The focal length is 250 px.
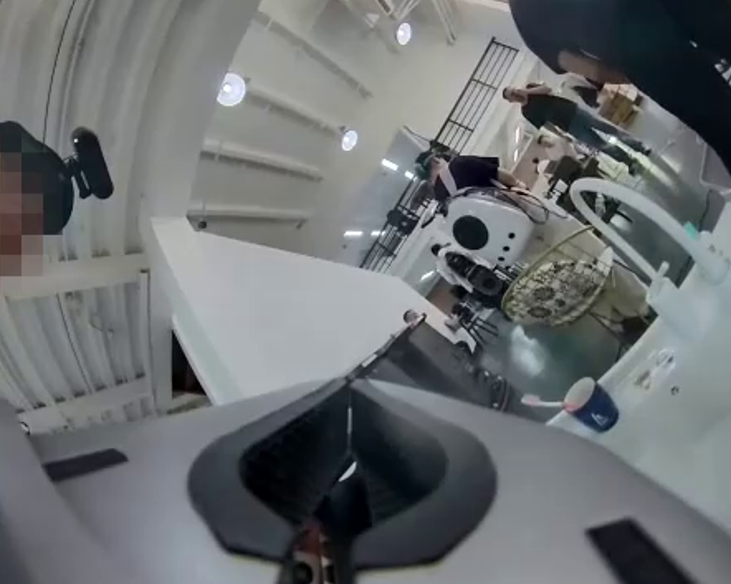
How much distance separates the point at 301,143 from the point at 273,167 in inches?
39.06

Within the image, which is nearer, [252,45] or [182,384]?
[182,384]

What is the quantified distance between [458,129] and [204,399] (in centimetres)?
754.6

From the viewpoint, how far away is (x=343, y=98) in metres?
5.41

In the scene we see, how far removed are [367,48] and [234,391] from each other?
24.500 ft

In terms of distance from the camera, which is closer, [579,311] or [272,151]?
[579,311]

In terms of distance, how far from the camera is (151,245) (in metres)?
1.15

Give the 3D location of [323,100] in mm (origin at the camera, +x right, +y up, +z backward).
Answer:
(-1037, 4747, -5085)

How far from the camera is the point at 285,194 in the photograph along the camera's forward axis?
21.330 feet

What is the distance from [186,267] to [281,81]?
5.39m

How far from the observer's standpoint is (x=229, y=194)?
5254 mm

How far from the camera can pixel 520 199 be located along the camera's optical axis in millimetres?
980

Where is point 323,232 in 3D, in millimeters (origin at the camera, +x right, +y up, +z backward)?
(-1399, 1957, -7997)

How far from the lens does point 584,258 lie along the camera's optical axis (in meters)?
0.66

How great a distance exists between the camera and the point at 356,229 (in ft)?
26.41

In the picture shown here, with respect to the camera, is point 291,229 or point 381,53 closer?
point 381,53

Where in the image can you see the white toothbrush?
[531, 397]

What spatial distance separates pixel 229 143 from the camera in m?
4.36
